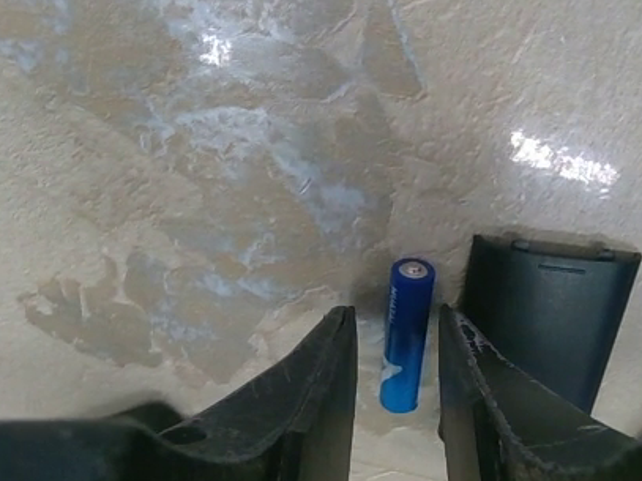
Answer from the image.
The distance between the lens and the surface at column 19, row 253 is sixteen centimetres.
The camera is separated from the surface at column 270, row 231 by fifteen centimetres.
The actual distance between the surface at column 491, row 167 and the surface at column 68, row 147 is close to nine centimetres.
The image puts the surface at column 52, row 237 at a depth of sixteen centimetres.
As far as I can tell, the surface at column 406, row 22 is twelve centimetres from the camera.
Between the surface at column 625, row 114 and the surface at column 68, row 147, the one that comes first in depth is the surface at column 625, row 114.
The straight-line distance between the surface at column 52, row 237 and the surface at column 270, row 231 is five centimetres.
